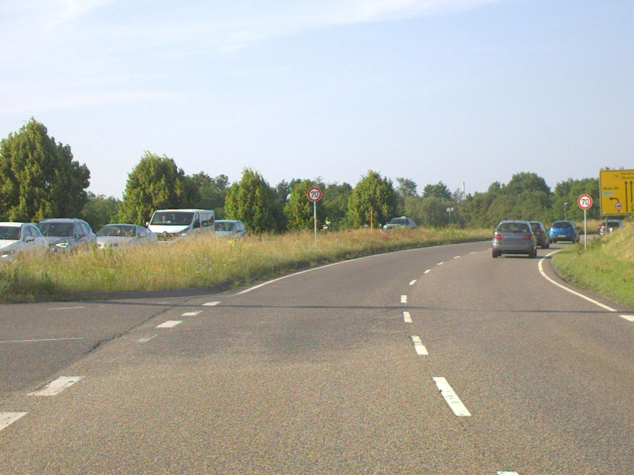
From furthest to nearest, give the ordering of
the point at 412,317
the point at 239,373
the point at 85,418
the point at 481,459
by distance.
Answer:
the point at 412,317, the point at 239,373, the point at 85,418, the point at 481,459

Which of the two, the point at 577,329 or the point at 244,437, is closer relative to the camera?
the point at 244,437

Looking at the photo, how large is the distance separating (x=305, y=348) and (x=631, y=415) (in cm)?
694

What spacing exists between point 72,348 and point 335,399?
585cm

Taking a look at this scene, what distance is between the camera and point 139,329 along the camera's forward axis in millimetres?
22204

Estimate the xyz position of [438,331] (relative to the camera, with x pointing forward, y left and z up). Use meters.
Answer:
(22.18, -1.71, -1.31)

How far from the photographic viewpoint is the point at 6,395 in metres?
13.7

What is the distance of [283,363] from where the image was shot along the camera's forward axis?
668 inches

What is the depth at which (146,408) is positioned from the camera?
1278cm

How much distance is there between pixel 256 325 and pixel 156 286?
8.17m

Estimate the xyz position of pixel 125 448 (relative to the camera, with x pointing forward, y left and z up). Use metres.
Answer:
(10.65, 1.29, -1.42)

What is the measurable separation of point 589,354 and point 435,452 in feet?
28.1

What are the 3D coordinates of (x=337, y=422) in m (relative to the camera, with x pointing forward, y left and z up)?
(12.15, -0.15, -1.41)

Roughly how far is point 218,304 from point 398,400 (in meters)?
15.3

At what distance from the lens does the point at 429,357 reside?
1802 cm

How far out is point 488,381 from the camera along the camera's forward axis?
1518cm

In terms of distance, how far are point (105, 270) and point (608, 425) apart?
63.9 ft

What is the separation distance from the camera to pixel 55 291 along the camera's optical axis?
28744 mm

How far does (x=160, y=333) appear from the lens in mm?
21303

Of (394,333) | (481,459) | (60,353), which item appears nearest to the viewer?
(481,459)

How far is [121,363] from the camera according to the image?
55.2 ft

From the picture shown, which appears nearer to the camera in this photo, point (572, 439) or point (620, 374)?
point (572, 439)

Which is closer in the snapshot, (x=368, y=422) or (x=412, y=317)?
(x=368, y=422)
